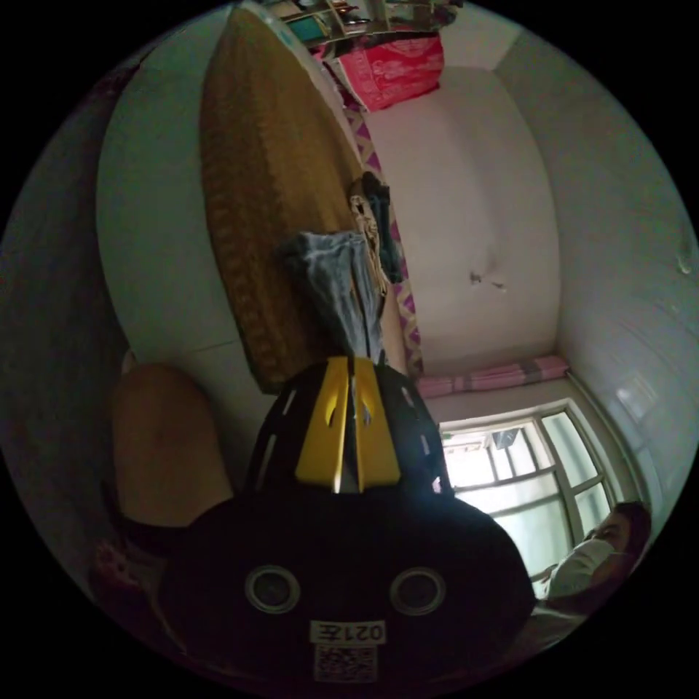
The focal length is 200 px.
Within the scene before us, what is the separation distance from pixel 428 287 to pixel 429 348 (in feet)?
2.48

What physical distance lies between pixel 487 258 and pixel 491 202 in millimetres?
616

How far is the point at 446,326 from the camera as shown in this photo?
2260 millimetres

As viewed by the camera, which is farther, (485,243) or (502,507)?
(485,243)

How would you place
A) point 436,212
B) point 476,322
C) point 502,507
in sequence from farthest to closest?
point 476,322 > point 436,212 > point 502,507

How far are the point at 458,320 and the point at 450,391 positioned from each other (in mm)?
850

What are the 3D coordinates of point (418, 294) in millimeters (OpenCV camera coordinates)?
(706, -684, 2156)

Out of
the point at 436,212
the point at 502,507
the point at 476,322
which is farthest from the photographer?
the point at 476,322

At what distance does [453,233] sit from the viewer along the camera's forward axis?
1.74 m

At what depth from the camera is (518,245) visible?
158.6 cm

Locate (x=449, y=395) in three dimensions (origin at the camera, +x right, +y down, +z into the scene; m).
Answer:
(1.150, 0.477, 2.310)

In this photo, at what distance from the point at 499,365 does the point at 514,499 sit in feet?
5.41

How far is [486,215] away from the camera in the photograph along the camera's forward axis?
1.54 m

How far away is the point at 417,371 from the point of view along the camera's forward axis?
263.8 centimetres

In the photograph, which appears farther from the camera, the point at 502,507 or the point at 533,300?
the point at 533,300

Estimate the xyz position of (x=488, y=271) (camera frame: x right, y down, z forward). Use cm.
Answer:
(145.0, -91.7, 182.8)

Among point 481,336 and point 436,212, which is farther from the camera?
point 481,336

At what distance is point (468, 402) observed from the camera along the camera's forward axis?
2.15 m

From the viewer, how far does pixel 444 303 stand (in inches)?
84.25

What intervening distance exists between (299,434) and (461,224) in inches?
93.59

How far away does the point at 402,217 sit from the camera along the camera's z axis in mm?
1766

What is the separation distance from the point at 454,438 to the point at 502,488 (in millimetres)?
761

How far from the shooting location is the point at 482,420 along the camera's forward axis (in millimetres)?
1966
